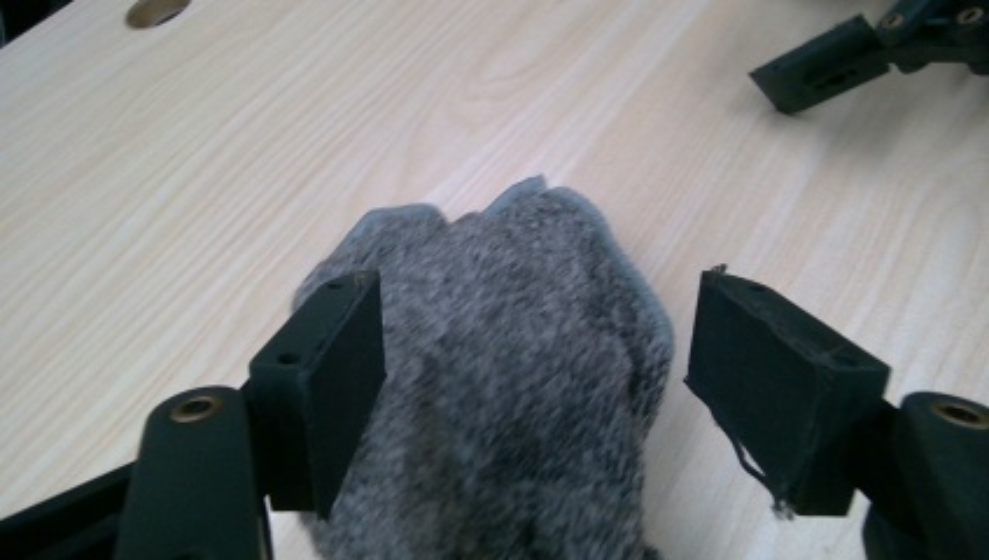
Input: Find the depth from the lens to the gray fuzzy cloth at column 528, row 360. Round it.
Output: 0.15 m
